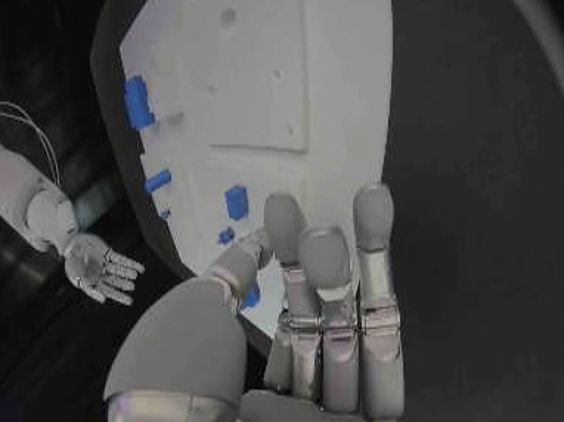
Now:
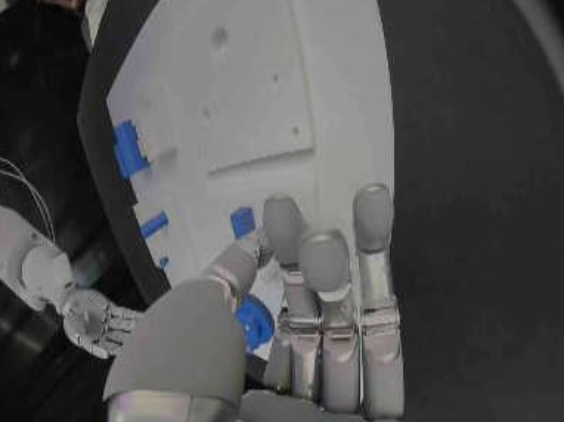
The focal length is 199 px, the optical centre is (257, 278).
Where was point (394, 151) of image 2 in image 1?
[385, 172]
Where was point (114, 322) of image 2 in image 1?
[112, 267]
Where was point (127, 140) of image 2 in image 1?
[137, 94]
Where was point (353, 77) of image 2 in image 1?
[355, 89]
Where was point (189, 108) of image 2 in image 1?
[197, 80]
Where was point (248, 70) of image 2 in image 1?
[254, 58]
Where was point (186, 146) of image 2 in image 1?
[192, 115]
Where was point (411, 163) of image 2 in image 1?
[399, 187]
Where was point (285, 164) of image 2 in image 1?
[280, 156]
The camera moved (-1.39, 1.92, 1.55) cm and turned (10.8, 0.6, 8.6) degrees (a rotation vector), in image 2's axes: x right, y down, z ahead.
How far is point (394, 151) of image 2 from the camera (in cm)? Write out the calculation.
In image 1: (385, 172)
Lens distortion: too large to triangulate
Depth: about 9.7 cm
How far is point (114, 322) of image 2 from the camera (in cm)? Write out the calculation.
In image 1: (112, 267)
Lens distortion: too large to triangulate
Depth: about 28.6 cm
